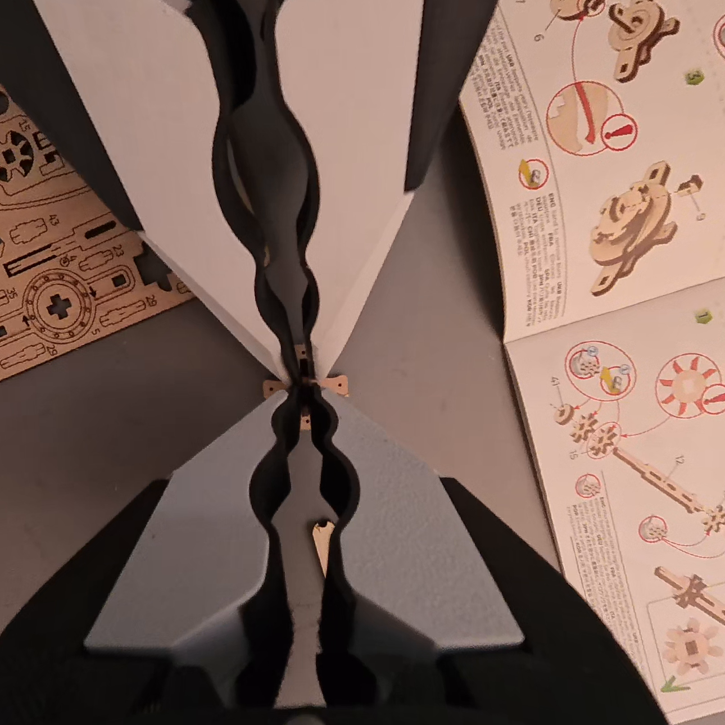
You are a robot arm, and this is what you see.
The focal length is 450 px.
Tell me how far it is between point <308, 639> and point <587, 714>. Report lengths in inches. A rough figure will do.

5

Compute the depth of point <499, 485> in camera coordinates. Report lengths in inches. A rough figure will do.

6

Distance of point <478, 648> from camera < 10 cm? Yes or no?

yes

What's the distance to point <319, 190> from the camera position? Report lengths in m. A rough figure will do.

0.10

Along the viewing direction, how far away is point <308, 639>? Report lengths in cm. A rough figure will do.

15

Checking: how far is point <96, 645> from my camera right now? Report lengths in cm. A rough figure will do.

5

